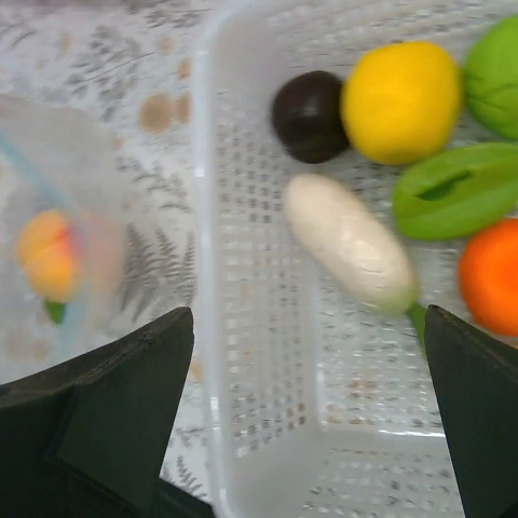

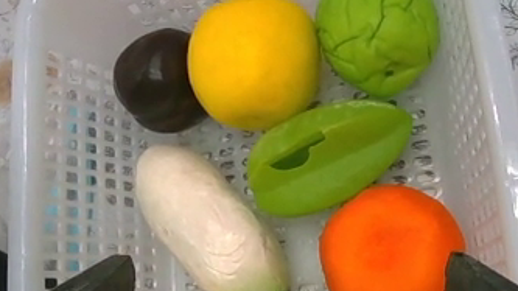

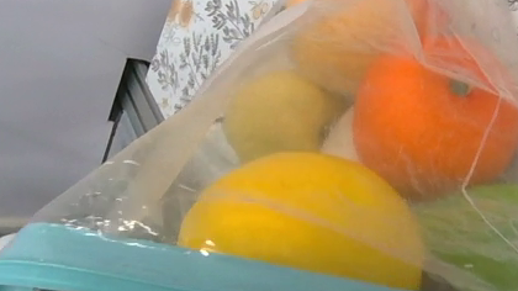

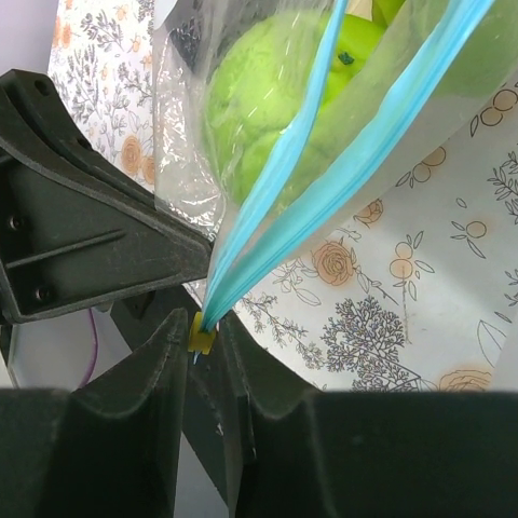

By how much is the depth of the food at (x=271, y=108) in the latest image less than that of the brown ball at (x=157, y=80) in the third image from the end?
9.3 in
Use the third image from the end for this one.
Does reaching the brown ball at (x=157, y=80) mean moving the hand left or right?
left
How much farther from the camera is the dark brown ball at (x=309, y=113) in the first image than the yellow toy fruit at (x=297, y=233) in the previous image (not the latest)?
6.9 in
